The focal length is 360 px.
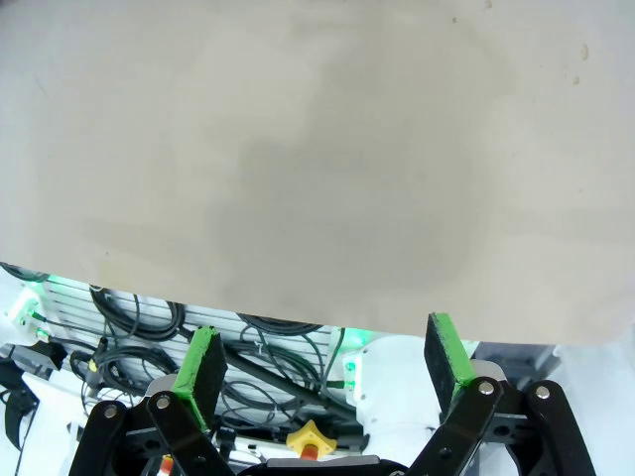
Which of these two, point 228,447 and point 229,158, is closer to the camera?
point 229,158

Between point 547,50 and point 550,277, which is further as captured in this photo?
point 550,277

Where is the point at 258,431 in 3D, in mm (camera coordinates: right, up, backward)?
(-143, -442, -778)

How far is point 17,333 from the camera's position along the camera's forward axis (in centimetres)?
55.0

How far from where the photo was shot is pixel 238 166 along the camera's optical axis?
251 mm

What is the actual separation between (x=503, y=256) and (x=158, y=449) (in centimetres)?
28.0

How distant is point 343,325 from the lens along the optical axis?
0.338 m

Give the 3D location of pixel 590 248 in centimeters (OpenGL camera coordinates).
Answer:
(24.4, -0.1, -25.7)

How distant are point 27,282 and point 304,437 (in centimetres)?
66.4

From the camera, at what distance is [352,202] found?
10.23 inches

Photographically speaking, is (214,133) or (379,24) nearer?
(379,24)

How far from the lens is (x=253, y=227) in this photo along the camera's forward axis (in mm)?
281

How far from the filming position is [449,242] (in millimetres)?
271

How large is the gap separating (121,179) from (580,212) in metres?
0.381

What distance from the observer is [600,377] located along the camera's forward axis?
1134 mm

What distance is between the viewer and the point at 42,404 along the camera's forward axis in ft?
2.839

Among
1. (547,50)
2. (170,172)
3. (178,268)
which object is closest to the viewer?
(547,50)

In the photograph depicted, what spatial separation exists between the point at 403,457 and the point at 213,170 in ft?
1.312

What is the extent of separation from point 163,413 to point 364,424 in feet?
1.499

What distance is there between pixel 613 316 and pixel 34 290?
3.160 ft

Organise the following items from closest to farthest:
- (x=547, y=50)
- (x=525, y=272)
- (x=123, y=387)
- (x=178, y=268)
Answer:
(x=547, y=50) → (x=525, y=272) → (x=178, y=268) → (x=123, y=387)

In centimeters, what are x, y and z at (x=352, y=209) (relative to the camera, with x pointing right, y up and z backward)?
(2.5, 2.8, -26.4)

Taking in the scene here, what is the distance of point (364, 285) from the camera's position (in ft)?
1.001
